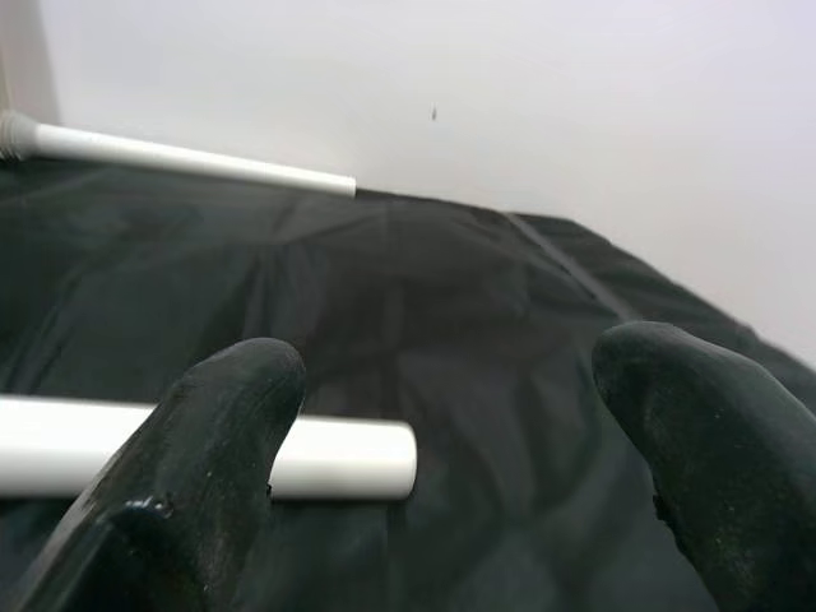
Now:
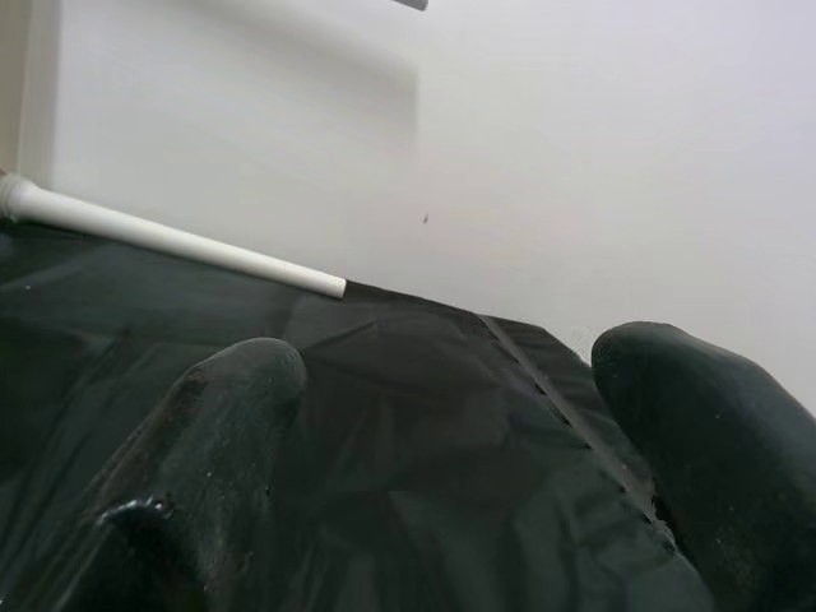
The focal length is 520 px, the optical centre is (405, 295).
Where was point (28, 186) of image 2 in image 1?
[25, 122]
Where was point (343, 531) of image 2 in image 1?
[347, 388]
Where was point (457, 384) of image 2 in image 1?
[473, 266]
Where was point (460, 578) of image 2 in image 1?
[472, 425]
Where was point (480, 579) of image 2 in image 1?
[493, 425]
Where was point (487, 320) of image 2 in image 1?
[509, 215]
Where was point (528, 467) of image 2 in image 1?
[549, 332]
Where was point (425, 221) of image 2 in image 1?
[433, 117]
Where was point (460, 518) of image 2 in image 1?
[474, 376]
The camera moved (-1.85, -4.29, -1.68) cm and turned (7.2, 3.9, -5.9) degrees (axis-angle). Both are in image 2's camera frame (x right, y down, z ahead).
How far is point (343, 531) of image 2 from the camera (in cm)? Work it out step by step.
Match in image 1: (347, 388)
Lens distortion: small
With the camera's turn undone = (347, 388) rotated by (-7.2, -3.9, 5.9) degrees = (295, 450)
Shift in y = 450 − 531 = -81 px
Pixels from centre = 450 − 295 = 155 px
Depth = (focal length × move down − pixels from centre × move ahead) ÷ shift = (520 × (-4.29) − 155 × (-1.68)) ÷ (-81) = (-2230.8 − (-260.4)) ÷ (-81) = -1970.4 ÷ (-81) = 24.3 cm
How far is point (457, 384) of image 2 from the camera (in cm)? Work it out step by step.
Match in image 1: (473, 266)
Lens distortion: small
With the camera's turn undone = (473, 266) rotated by (-7.2, -3.9, 5.9) degrees = (437, 337)
Shift in y = 337 − 384 = -47 px
Pixels from centre = 337 − 295 = 42 px
Depth = (focal length × move down − pixels from centre × move ahead) ÷ shift = (520 × (-4.29) − 42 × (-1.68)) ÷ (-47) = (-2230.8 − (-70.56)) ÷ (-47) = -2160.24 ÷ (-47) = 46.0 cm
